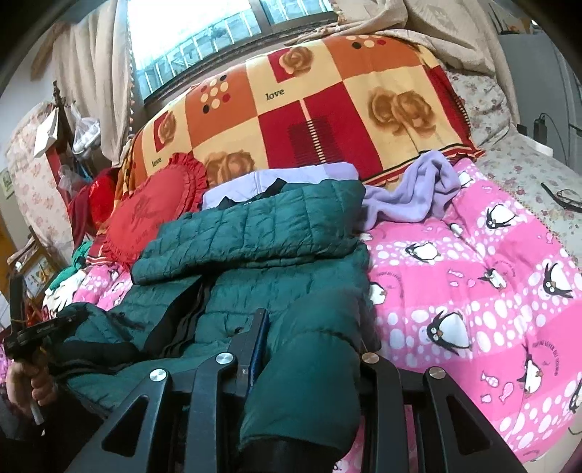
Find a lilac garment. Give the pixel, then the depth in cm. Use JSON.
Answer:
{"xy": [411, 189], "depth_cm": 42.0}

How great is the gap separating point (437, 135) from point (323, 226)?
396 mm

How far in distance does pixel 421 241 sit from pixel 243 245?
273 millimetres

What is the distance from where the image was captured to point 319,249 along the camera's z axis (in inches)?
11.28

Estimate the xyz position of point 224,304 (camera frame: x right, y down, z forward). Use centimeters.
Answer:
(-8.7, 5.9, 27.1)

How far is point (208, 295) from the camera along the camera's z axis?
0.29 m

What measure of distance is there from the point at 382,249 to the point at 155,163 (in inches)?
33.44

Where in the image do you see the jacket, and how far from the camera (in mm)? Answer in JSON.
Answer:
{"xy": [276, 255], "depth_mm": 298}

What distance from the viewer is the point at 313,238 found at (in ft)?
0.94

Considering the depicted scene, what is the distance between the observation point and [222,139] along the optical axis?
1.950 ft

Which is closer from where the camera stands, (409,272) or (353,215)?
(409,272)

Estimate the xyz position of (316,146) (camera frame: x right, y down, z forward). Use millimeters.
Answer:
(59, -281, 518)

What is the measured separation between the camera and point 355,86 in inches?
17.64

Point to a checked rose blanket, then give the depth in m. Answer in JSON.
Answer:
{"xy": [320, 109], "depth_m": 0.494}

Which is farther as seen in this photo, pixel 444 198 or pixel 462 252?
pixel 444 198

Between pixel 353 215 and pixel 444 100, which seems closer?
pixel 353 215

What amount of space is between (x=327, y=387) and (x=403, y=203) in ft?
1.53

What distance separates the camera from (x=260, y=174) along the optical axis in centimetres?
53.5

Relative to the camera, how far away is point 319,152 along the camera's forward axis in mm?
517

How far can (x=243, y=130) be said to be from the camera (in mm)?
569
